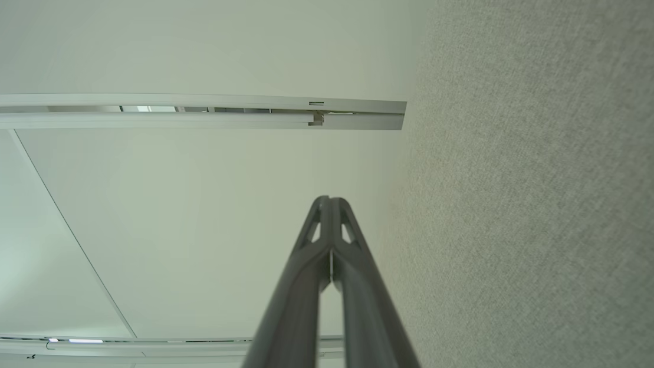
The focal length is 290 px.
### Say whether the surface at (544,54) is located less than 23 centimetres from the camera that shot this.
Yes

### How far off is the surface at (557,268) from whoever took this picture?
15.5 centimetres

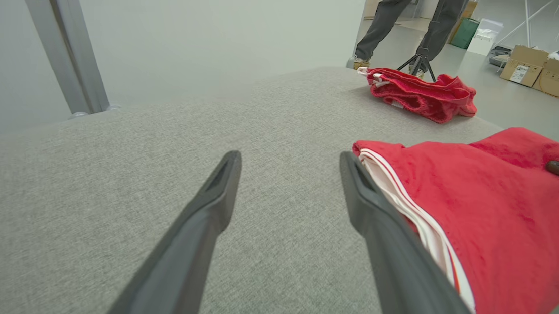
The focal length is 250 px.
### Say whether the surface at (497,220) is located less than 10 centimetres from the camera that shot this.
No

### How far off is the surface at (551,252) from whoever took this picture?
17.7 centimetres

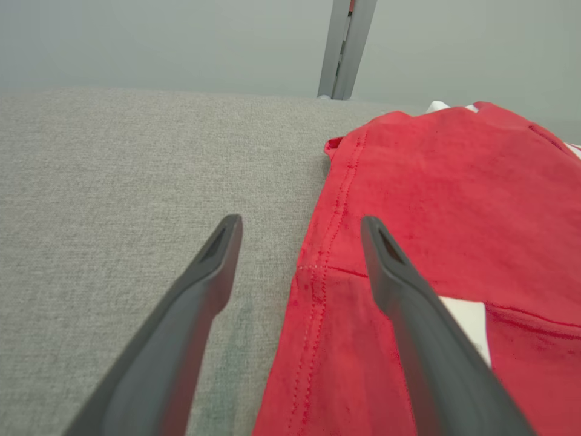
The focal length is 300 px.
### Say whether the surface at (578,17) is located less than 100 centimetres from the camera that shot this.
Yes

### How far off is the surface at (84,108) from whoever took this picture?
25.4 centimetres

